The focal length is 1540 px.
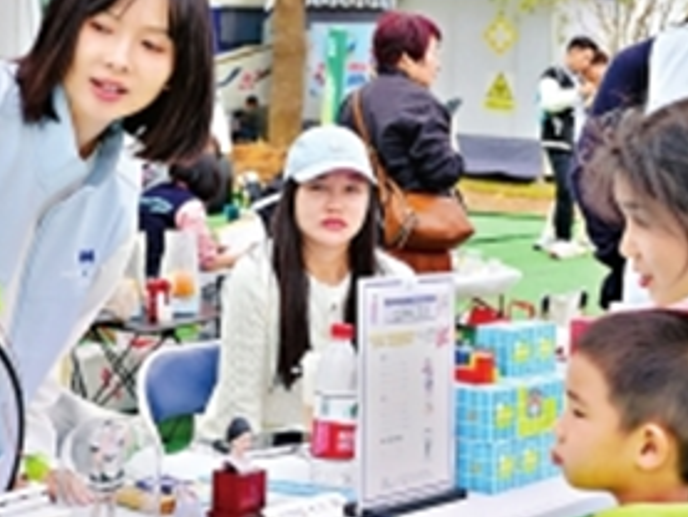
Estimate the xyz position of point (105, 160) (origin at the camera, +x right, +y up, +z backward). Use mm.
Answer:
(-325, 135, -2132)

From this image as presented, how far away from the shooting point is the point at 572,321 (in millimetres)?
2768

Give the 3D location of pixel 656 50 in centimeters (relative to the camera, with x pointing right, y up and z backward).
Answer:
(65, 43, -314)

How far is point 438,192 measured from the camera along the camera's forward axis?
4.74m

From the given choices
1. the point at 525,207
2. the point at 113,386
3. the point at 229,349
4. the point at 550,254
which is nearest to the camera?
the point at 229,349

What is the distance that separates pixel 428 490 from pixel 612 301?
4.31ft

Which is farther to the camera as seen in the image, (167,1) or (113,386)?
(113,386)

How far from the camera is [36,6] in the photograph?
7.12 m

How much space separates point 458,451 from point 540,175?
14584 mm

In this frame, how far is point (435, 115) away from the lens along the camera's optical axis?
4747mm

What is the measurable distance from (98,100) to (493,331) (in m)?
0.79

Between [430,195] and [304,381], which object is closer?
[304,381]

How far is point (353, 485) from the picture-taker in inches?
89.2

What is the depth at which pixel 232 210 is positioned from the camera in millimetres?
8236

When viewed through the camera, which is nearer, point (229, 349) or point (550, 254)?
point (229, 349)

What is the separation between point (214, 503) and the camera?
7.17ft

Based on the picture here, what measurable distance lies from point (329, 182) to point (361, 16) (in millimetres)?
16039

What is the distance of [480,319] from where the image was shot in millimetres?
2577

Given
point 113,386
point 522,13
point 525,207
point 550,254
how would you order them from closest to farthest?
point 113,386 → point 550,254 → point 525,207 → point 522,13

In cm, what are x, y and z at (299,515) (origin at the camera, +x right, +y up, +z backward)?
(-6, -36, -218)

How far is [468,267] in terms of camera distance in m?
5.76

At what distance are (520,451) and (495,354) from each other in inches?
6.3

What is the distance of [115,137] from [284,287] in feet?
2.86
